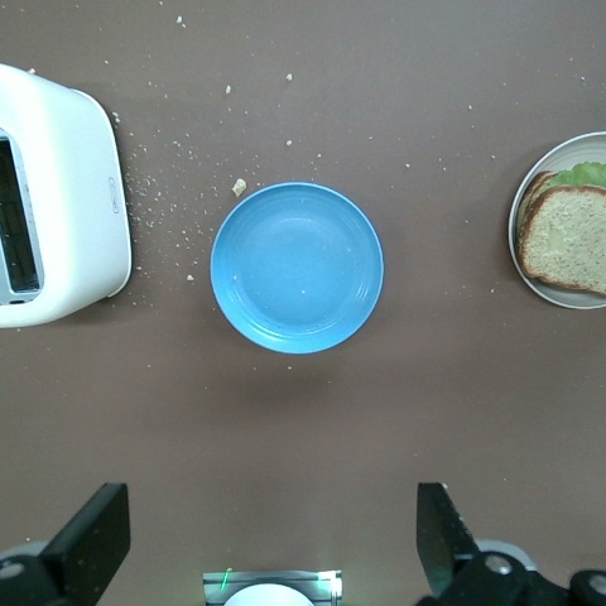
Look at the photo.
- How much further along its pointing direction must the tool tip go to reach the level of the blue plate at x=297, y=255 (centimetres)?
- Roughly 41.9 cm ahead of the tips.
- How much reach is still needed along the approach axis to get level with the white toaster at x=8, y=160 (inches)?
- The white toaster at x=8, y=160 is 10.5 in ahead.
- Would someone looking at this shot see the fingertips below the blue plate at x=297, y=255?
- Yes.
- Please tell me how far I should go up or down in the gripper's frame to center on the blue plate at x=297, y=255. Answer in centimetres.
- In the end effector's frame, the vertical correction needed to align with the blue plate at x=297, y=255 is 8.8 cm up.
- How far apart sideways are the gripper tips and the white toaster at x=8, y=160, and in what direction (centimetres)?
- Roughly 24.6 cm to the left for the white toaster at x=8, y=160.
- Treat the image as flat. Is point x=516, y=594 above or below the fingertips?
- In the image, point x=516, y=594 is below the fingertips.
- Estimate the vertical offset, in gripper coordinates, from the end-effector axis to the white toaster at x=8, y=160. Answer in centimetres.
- The up/down move of the end effector in its own frame that lines it up with the white toaster at x=8, y=160 is 16.6 cm up.
